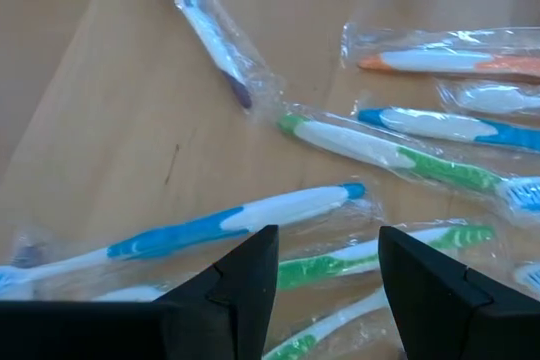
So in this frame, is the gripper off to the right or the left of the blue-handled toothbrush at 449,126?
=> left
Which horizontal side of the robot's hand does the green-and-white toothbrush at 349,260 occupy in the photo?
=> right
Judging by the image, which way, down or up, should the green-and-white toothbrush at 349,260 go to reach the blue-handled toothbrush at 449,126?
=> up
